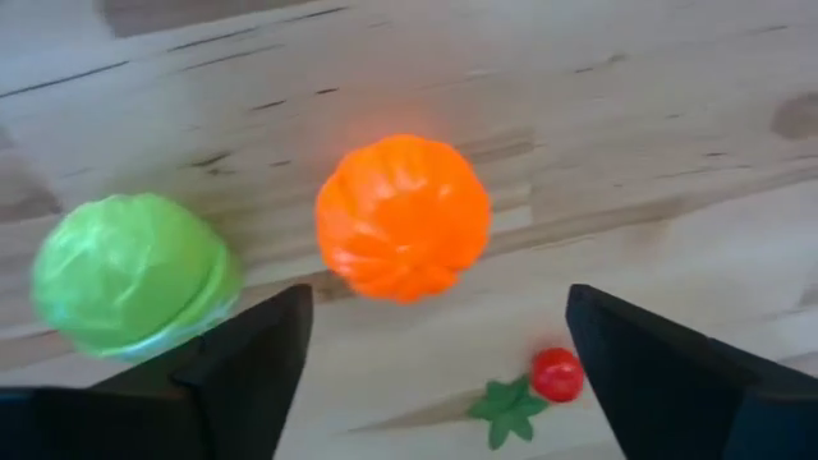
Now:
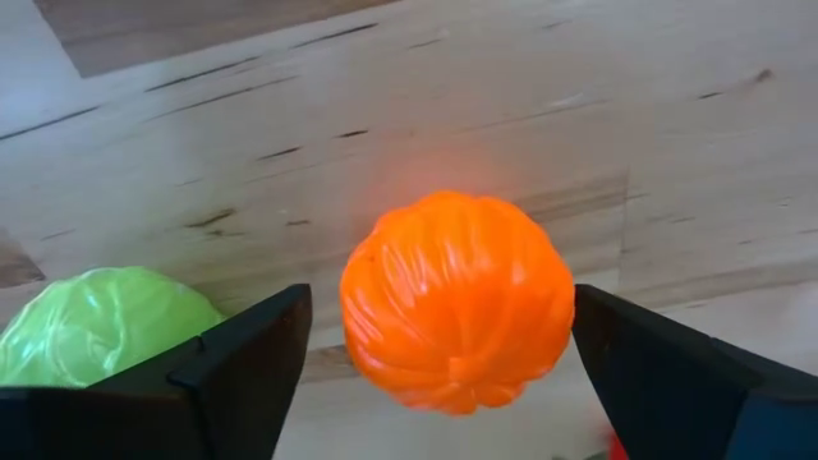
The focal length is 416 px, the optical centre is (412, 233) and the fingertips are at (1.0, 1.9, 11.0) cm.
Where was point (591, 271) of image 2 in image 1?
[511, 207]
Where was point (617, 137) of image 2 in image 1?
[522, 99]
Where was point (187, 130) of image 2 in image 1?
[195, 84]
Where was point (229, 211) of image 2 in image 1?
[225, 153]
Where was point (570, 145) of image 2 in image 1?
[488, 103]
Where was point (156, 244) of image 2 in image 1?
[162, 179]
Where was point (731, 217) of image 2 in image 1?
[608, 165]
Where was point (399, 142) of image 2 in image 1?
[361, 98]
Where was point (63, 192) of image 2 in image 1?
[87, 134]
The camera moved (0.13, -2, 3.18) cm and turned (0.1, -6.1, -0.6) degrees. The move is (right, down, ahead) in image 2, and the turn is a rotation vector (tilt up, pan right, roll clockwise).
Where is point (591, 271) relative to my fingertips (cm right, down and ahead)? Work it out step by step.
In image 1: (511, 207)
Lens distortion: small
With the camera's turn undone = (511, 207) rotated by (-0.1, 6.1, 0.6) degrees = (559, 208)
Shift in y = 208 - 271 = -63 px
Pixels from centre = 208 - 233 = -25 px
Depth = (focal length * move down - pixels from centre * move ahead) / shift = (416 * (-2) - (-25) * 3.18) / (-63) = (-832 - (-79.5)) / (-63) = -752.5 / (-63) = 11.9 cm
Right of the camera = (x - centre x) * depth / focal length = (591 - 412) * 11.9 / 416 = 5.1 cm
Down from the camera = (y - centre y) * depth / focal length = (271 - 233) * 11.9 / 416 = 1.1 cm
From the fingertips = (right, down, depth) - fingertips = (5.1, 1.1, 11.9) - (1.0, 1.9, 11.0) = (4.1, -0.8, 0.9) cm
Between the fingers? maybe
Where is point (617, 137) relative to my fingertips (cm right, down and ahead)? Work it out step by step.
In image 1: (522, 99)
Lens distortion: small
With the camera's turn undone = (522, 99) rotated by (-0.1, 6.1, 0.6) degrees = (572, 97)
Shift in x = 572 - 617 = -45 px
Pixels from centre = 572 - 412 = 160 px
Depth = (focal length * move right - pixels from centre * move ahead) / shift = (416 * 0.13 - 160 * 3.18) / (-45) = (54.08 - 508.8) / (-45) = -454.72 / (-45) = 10.1 cm
Right of the camera = (x - centre x) * depth / focal length = (617 - 412) * 10.1 / 416 = 5.0 cm
Down from the camera = (y - centre y) * depth / focal length = (137 - 233) * 10.1 / 416 = -2.3 cm
From the fingertips = (right, down, depth) - fingertips = (5.0, -2.3, 10.1) - (1.0, 1.9, 11.0) = (4.0, -4.2, -0.9) cm
Between the fingers? no
